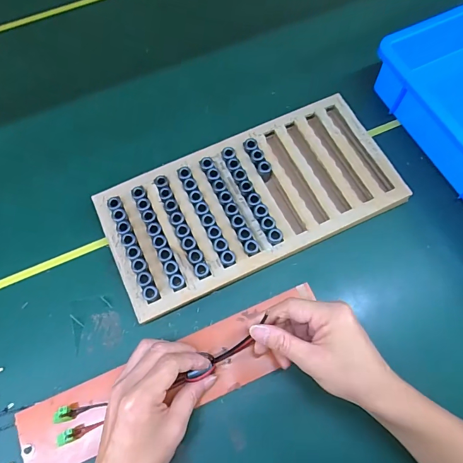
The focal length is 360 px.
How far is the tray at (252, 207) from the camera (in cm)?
46.1
